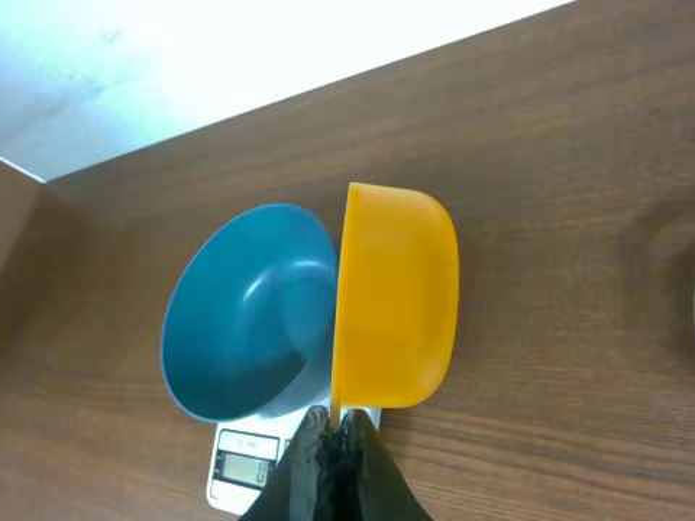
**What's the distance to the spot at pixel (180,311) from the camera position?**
approximately 39.0 centimeters

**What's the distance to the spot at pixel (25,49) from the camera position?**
approximately 63.4 centimeters

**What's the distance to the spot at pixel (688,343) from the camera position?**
approximately 27.8 centimeters

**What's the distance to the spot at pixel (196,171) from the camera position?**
approximately 66.9 centimeters

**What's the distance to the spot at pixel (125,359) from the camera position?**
approximately 56.3 centimeters

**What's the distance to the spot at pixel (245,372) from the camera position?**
approximately 39.2 centimeters

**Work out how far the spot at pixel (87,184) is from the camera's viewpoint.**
approximately 85.8 centimeters

